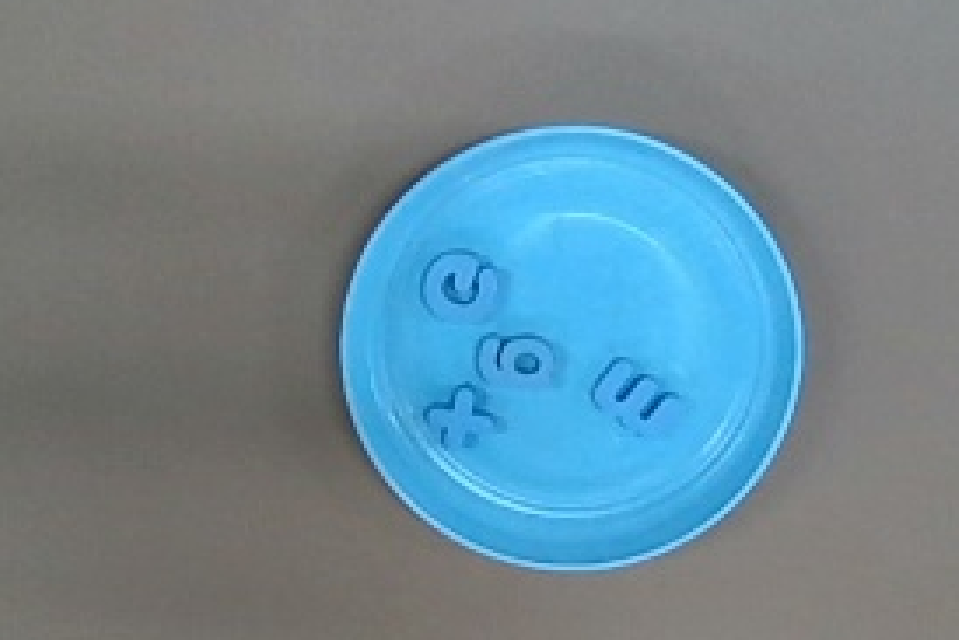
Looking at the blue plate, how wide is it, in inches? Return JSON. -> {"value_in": 8}
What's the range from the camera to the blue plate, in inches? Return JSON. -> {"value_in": 24}
